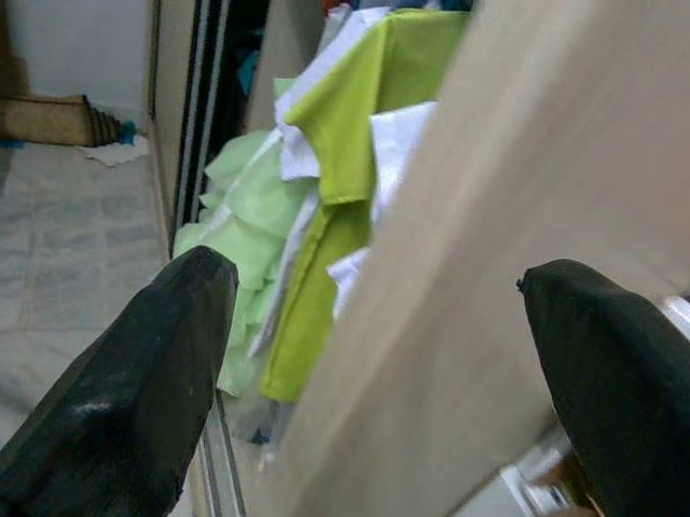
- What's the distance between the surface at (198, 266) and the surface at (101, 283)? Roughly is fine.
- 43 in
- Next, the distance between the surface at (215, 301) and the surface at (151, 257). Roughly is fine.
- 46 in
- Compute the norm of the vector from the surface at (610, 397) to the surface at (294, 266). Roughly is fine.
- 18 in
- Need depth of the surface at (610, 397) from the camera. Roughly is fine.
- 3 in
